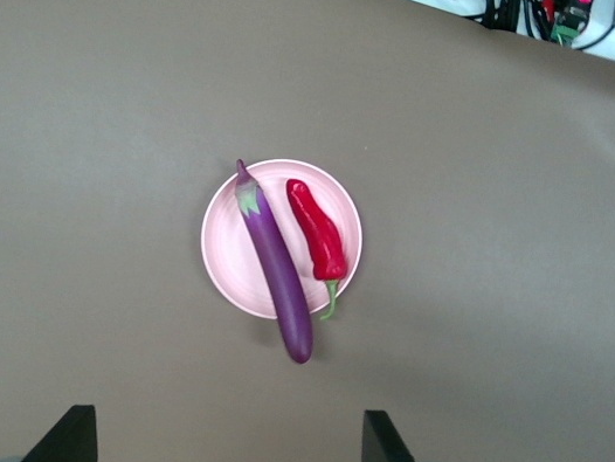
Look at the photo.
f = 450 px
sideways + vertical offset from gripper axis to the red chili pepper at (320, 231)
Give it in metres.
0.084 right / 0.069 up
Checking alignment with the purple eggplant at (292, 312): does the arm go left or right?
right
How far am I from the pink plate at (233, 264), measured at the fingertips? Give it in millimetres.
426
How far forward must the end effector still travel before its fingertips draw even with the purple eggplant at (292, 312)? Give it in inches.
14.1
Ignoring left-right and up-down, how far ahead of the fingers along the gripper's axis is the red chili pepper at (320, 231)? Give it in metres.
0.387
